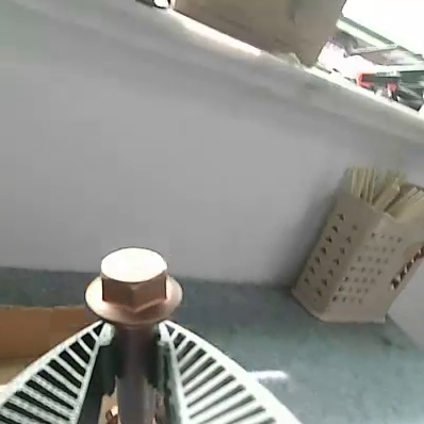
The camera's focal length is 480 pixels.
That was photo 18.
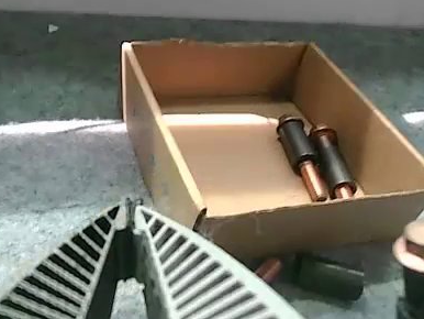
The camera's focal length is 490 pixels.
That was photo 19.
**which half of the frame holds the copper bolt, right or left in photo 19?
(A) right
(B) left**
(A) right

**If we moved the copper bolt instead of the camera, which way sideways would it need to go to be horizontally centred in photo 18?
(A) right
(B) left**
(A) right

